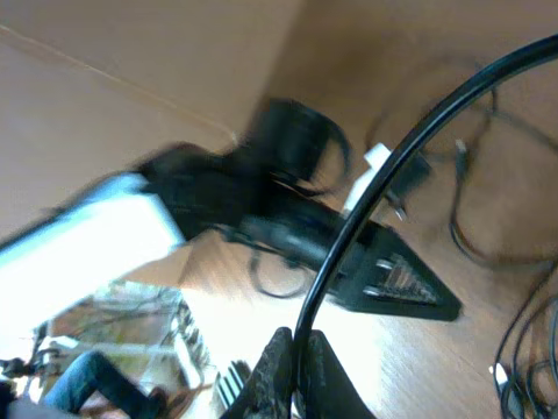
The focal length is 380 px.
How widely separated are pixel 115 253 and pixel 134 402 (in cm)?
175.3

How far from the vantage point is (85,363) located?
68.11 inches

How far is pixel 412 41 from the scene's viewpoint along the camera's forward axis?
1.737 ft

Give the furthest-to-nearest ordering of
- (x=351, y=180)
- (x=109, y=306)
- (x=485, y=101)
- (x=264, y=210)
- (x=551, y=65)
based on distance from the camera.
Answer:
1. (x=109, y=306)
2. (x=351, y=180)
3. (x=485, y=101)
4. (x=551, y=65)
5. (x=264, y=210)

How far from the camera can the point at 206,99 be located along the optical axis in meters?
0.822

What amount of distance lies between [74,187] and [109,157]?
0.088 metres

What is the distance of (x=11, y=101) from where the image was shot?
67.4 centimetres

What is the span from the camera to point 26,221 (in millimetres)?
747

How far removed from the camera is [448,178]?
42.5cm

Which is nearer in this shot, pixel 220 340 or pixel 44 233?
pixel 44 233

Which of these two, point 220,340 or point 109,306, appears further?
point 109,306

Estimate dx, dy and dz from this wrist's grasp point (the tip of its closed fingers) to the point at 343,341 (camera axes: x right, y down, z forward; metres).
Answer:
(0.079, 0.137, 0.392)

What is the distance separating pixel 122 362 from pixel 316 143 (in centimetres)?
244.8

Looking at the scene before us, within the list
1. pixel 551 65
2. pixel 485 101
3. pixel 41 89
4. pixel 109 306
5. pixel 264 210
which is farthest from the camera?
pixel 109 306

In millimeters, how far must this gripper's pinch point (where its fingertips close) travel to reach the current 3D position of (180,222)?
205

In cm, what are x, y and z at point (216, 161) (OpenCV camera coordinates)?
(-4.6, -3.6, 28.7)

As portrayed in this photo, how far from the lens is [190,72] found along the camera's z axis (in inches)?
31.02

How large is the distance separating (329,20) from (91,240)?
63.7 cm

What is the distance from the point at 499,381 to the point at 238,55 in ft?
2.450

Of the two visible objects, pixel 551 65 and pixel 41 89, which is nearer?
pixel 551 65

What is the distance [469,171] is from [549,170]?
0.081 meters

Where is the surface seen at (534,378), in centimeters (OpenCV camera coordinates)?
(22.0, 14.6, 30.8)

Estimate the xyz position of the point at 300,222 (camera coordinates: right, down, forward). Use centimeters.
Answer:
(1.8, 1.1, 31.0)

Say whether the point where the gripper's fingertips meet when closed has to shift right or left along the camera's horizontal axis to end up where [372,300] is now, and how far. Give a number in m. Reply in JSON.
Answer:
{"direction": "right", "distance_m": 0.060}

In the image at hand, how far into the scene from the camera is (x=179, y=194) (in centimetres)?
27.6

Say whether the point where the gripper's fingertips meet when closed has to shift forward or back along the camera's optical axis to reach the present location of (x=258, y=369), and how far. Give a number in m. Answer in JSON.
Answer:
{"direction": "back", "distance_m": 0.024}

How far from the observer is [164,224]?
0.914ft
